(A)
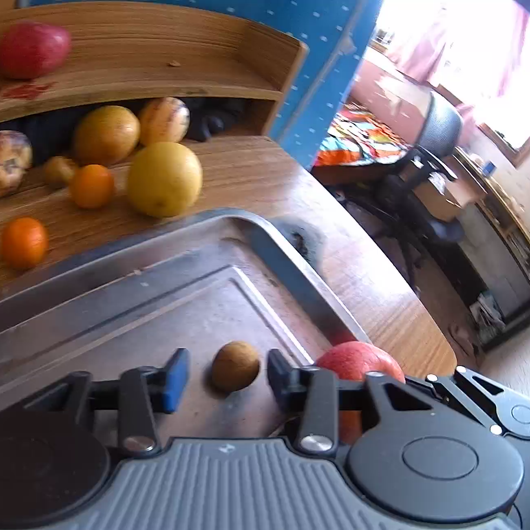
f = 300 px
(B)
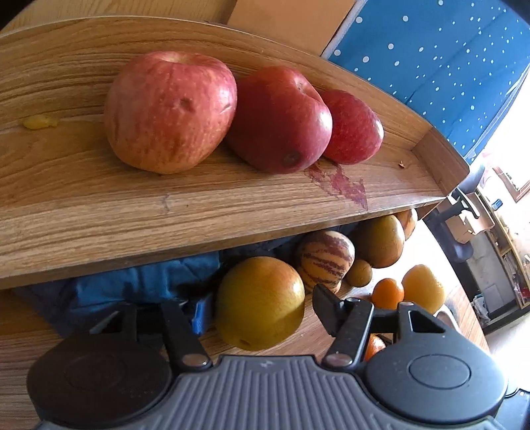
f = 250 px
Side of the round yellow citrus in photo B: right.
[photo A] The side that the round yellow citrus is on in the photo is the left.
